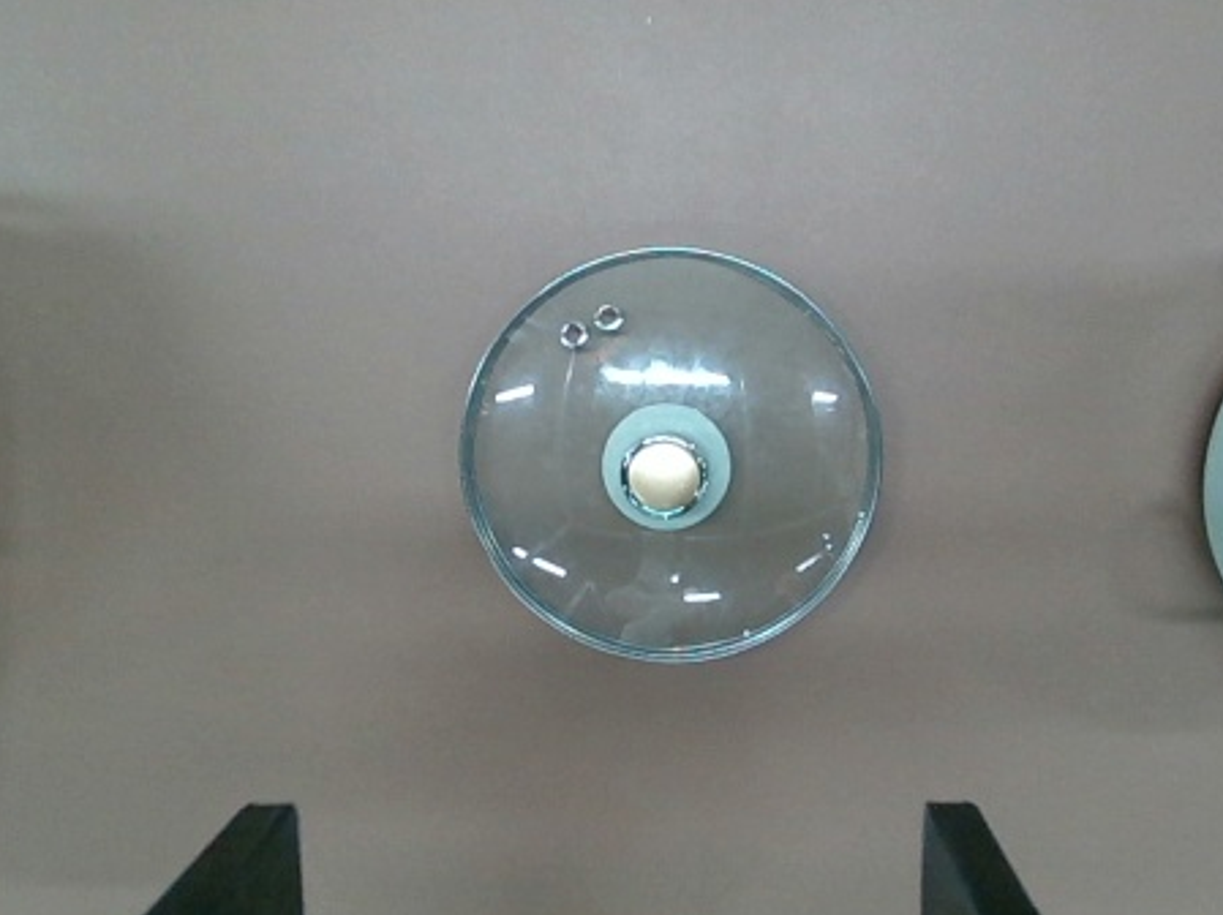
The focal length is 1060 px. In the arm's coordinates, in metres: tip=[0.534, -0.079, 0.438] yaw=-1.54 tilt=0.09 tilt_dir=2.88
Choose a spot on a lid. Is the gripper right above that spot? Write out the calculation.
Lid: pixel (668, 431)
Spot straight below the gripper: (681, 413)
Offset right in the picture ≈ -0.007 m
Offset up in the picture ≈ -0.009 m
Picture right, in the arm's axes = (cos(yaw), sin(yaw)) = (cos(-1.54), sin(-1.54)) = (0.031, -1.000)
Picture up, in the arm's axes = (-sin(yaw), cos(yaw)) = (1.000, 0.031)
Move = offset right × picture right + offset up × picture up = -0.007 × (0.031, -1.000) + (-0.009) × (1.000, 0.031) = (-0.009, 0.007) m
New position = tip + move = (0.534, -0.079) + (-0.009, 0.007) = (0.525, -0.072) m
Distance to move = √((-0.009)² + 0.007²) = 0.011 m
Lined up (within 0.02 m)? 0.011 < 0.02, so yes
